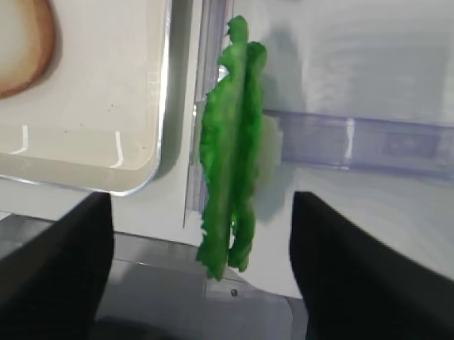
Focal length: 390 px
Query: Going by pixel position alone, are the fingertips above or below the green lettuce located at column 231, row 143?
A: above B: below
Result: B
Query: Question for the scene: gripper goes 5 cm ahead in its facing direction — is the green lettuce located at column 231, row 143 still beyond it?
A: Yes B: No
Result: B
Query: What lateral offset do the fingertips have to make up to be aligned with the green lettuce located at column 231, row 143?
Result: 1.1 cm to the right
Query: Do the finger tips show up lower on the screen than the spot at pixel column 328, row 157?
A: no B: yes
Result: B
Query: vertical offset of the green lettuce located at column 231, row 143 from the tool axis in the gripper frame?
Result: 1.4 cm up
